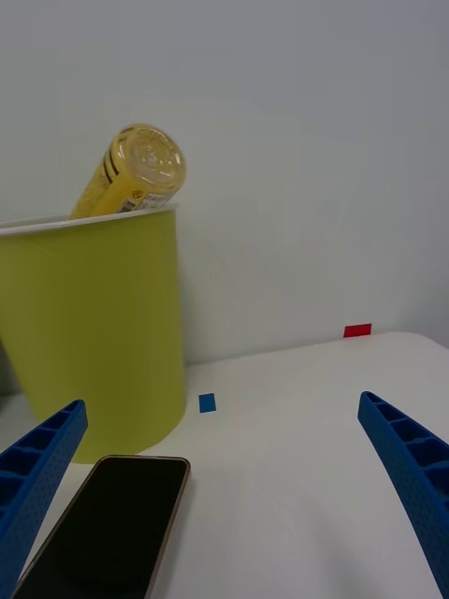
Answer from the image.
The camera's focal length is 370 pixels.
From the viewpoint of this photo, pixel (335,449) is 34.0 cm away.
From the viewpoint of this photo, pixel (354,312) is 55.0 cm away.
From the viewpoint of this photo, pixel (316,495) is 29.3 cm away.
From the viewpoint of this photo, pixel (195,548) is 26.1 cm away.
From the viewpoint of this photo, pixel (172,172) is 29.8 cm away.
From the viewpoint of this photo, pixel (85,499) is 26.3 cm away.
